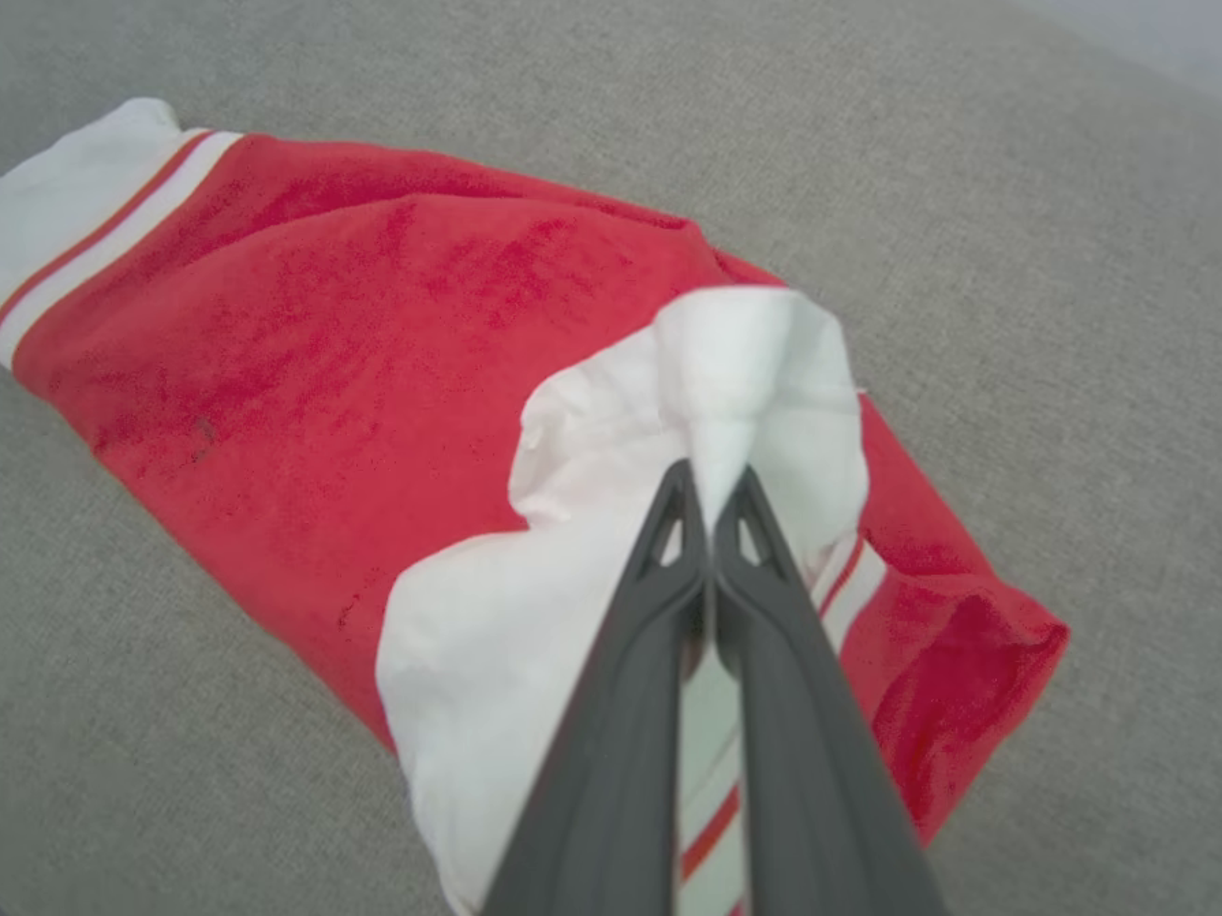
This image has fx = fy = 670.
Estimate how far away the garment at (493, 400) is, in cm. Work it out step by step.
Actual span ≈ 16.8 cm
Opposite edges: (258, 621), (684, 222)
Span in the image = √((684 - 258)² + (621 - 222)²) = 584 px
Depth = focal length × actual span / span in the image = 670 × 16.8 / 584 = 19.3 cm
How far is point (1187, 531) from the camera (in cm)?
20.6
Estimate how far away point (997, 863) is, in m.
0.172
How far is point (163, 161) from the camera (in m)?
0.208
